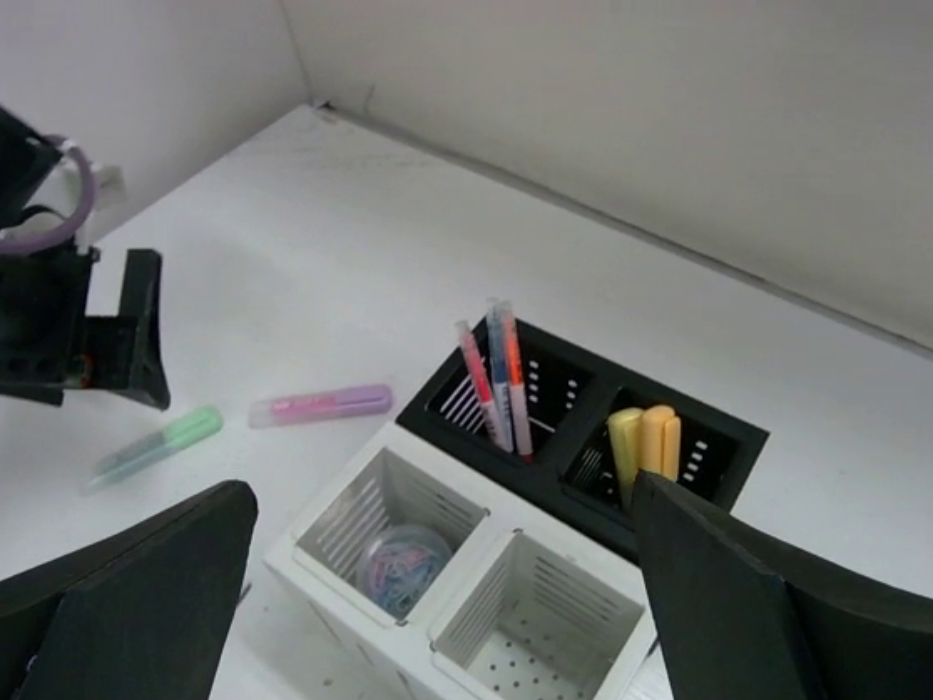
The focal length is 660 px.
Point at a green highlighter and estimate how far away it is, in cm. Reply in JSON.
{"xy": [203, 421], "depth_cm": 54.3}
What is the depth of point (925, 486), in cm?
48.0
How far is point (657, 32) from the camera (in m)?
0.530
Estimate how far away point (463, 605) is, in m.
0.328
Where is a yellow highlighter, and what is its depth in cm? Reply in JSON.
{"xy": [622, 425], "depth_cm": 38.4}
